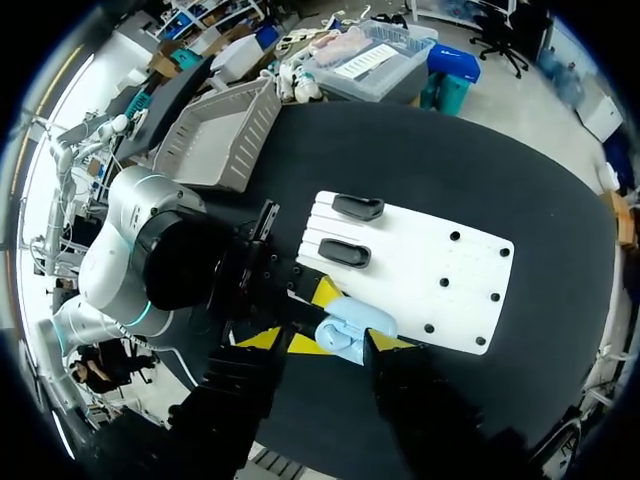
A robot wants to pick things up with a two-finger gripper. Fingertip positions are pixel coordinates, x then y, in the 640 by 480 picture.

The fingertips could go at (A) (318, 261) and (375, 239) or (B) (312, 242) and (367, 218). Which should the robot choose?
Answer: A

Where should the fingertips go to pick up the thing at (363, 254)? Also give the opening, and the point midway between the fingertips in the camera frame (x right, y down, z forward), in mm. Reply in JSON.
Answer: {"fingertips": [[342, 272], [352, 236]], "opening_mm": 48, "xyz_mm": [29, 4, 268]}

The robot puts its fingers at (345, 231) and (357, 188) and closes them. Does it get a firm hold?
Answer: Yes

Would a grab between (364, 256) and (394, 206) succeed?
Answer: No

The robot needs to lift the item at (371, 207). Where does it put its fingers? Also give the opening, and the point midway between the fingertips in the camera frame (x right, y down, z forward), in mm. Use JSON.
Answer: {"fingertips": [[354, 228], [364, 194]], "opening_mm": 50, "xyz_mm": [46, -53, 272]}

